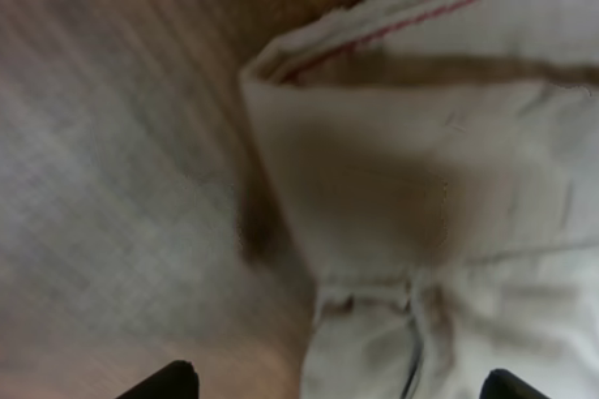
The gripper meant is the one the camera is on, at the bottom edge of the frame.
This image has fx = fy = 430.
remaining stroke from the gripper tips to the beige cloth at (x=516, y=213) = 4.5 centimetres
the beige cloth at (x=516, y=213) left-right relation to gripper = right
